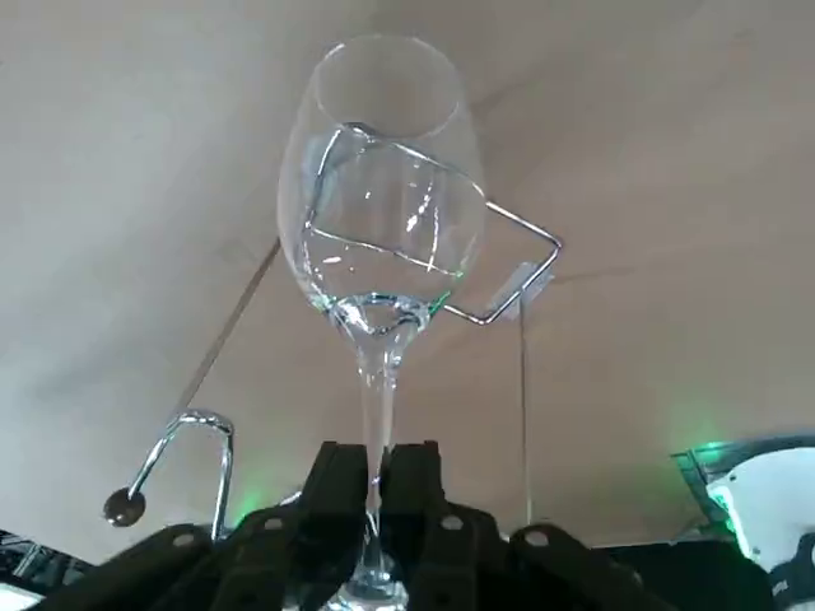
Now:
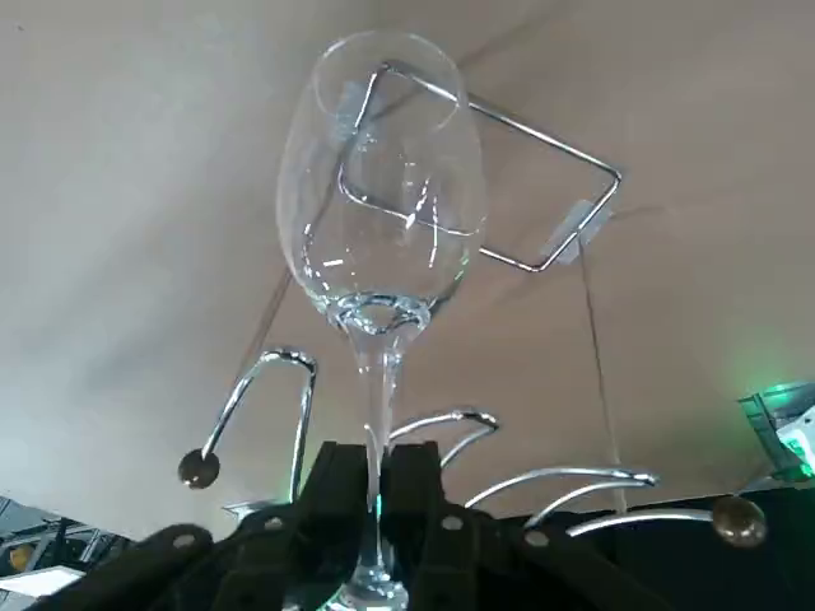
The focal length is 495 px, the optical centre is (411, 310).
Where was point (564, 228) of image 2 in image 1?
[509, 287]
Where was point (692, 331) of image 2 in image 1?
[627, 389]
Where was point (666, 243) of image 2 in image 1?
[602, 308]
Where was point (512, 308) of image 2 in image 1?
[460, 356]
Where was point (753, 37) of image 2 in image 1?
[673, 140]
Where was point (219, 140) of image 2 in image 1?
[186, 179]
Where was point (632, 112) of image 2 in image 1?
[570, 191]
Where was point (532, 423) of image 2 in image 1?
[479, 464]
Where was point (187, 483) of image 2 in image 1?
[111, 521]
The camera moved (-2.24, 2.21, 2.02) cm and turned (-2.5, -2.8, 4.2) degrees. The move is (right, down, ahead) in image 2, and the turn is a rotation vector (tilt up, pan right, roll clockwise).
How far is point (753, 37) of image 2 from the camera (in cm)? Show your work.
Same point in image 1: (673, 140)
Lens distortion: small
Corrected for the turn = (673, 140) rotated by (2.5, 2.8, -4.2) degrees = (695, 90)
Shift in x = 695 - 753 = -58 px
Pixels from centre = 695 - 411 = 284 px
Depth = (focal length * move right - pixels from centre * move ahead) / shift = (495 * (-2.24) - 284 * 2.02) / (-58) = (-1108.8 - 573.68) / (-58) = -1682.48 / (-58) = 29.0 cm
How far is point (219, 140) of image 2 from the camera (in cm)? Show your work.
Same point in image 1: (186, 179)
Lens distortion: small
Corrected for the turn = (186, 179) rotated by (2.5, 2.8, -4.2) degrees = (203, 175)
Shift in y = 175 - 140 = 35 px
Pixels from centre = 175 - 310 = -135 px
Depth = (focal length * move down - pixels from centre * move ahead) / shift = (495 * 2.21 - (-135) * 2.02) / 35 = (1093.95 - (-272.7)) / 35 = 1366.65 / 35 = 39.0 cm
